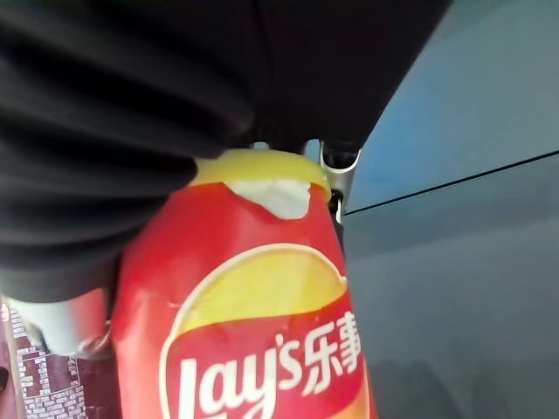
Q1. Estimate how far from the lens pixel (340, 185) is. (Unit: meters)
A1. 0.116 meters

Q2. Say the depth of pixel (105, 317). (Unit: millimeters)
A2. 75 millimeters

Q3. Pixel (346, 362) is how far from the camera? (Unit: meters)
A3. 0.078 meters

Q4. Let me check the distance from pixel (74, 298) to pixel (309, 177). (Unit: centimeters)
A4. 7.0 centimeters

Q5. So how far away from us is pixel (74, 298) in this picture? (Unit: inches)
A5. 2.7 inches

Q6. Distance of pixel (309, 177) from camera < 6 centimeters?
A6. No

